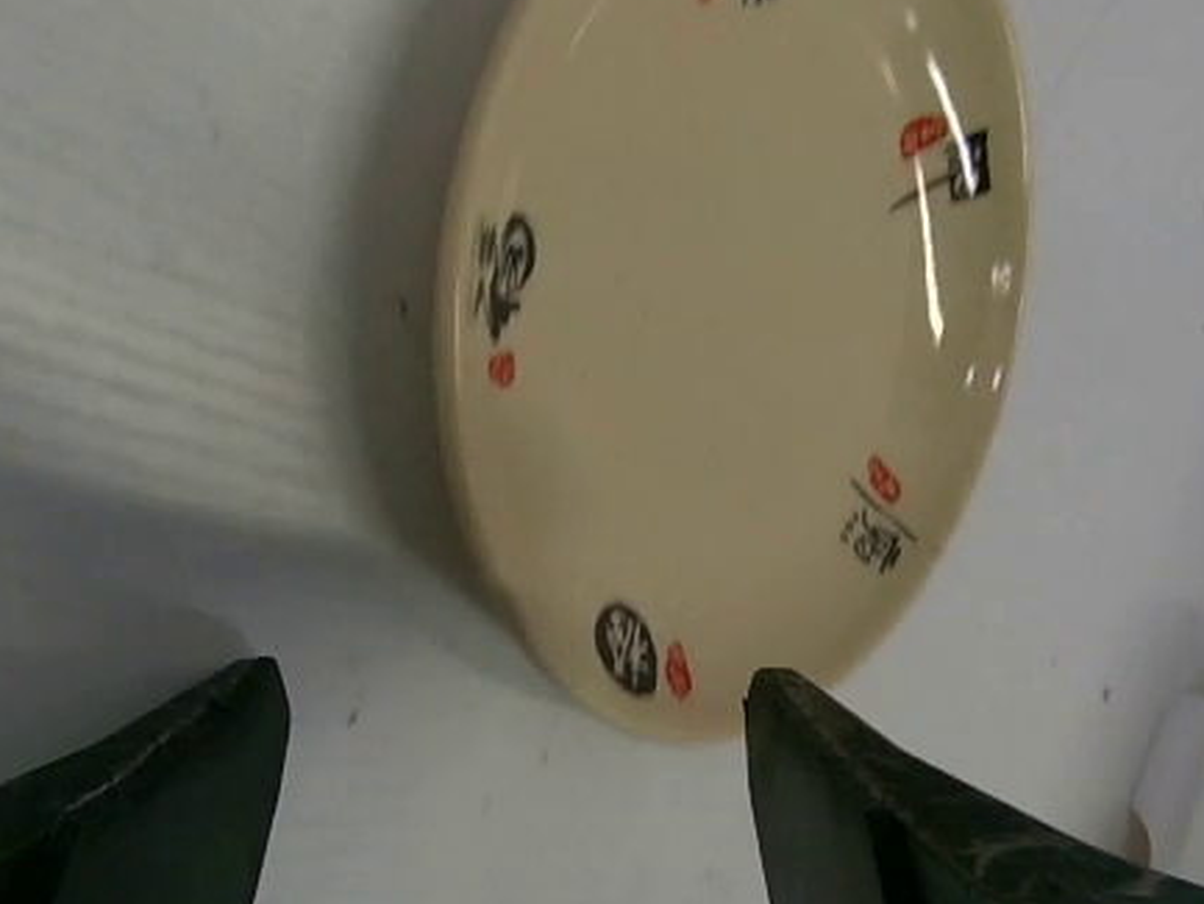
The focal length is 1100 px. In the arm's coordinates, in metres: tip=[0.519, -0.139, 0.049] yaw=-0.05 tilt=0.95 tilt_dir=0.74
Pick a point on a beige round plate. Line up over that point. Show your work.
Beige round plate: pixel (752, 279)
Spot straight below the gripper: (407, 648)
Gap right in the picture ≈ 0.070 m
Gap up in the picture ≈ 0.053 m
Picture right, in the arm's axes = (cos(yaw), sin(yaw)) = (cos(-0.05), sin(-0.05)) = (0.999, -0.050)
Picture up, in the arm's axes = (-sin(yaw), cos(yaw)) = (0.050, 0.999)
Move = gap right × picture right + gap up × picture up = 0.070 × (0.999, -0.050) + 0.053 × (0.050, 0.999) = (0.073, 0.049) m
New position = tip + move = (0.519, -0.139) + (0.073, 0.049) = (0.592, -0.090) m
Distance to move = √(0.073² + 0.049²) = 0.088 m
Lined up to begin with (within 0.02 m)? 0.088 ≥ 0.02, so no
